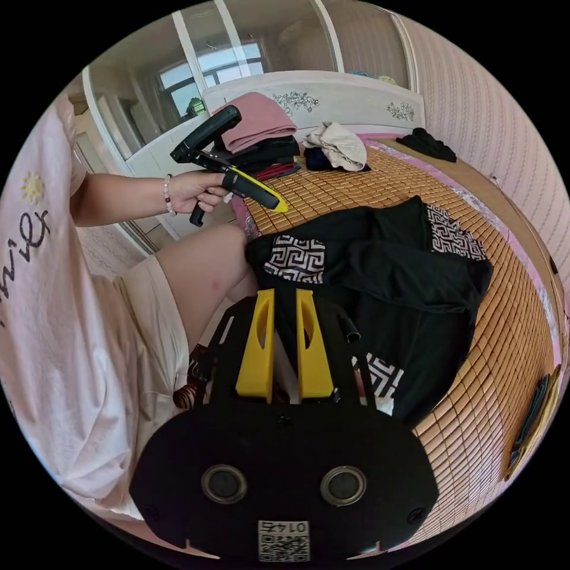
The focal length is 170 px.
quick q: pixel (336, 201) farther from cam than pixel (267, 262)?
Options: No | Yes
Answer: Yes
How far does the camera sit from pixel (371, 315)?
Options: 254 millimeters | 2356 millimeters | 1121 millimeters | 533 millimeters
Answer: 254 millimeters
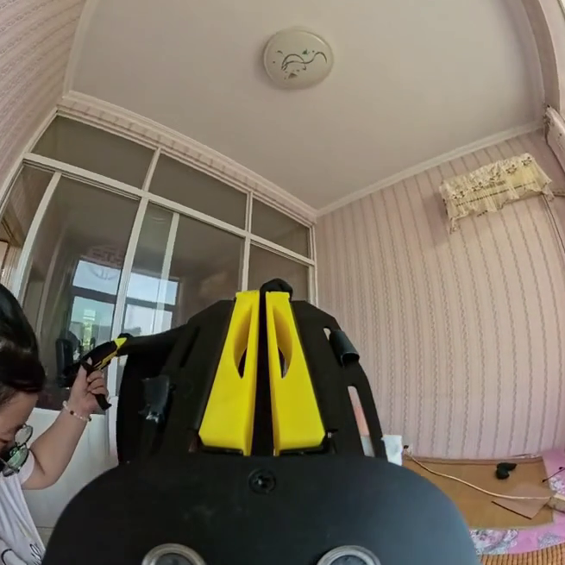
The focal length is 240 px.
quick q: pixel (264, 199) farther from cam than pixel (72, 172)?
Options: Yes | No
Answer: Yes
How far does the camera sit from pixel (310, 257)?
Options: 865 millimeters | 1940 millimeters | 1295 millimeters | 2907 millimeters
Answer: 2907 millimeters
